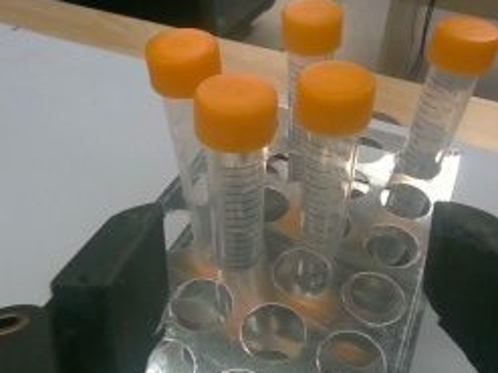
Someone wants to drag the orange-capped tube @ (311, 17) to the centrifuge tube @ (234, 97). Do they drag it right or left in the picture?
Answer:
left
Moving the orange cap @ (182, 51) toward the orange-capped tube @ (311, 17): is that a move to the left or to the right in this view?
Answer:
right
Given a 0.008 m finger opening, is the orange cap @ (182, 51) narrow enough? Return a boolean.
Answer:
false
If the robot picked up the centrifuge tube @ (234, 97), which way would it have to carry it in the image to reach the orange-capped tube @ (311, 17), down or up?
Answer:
up
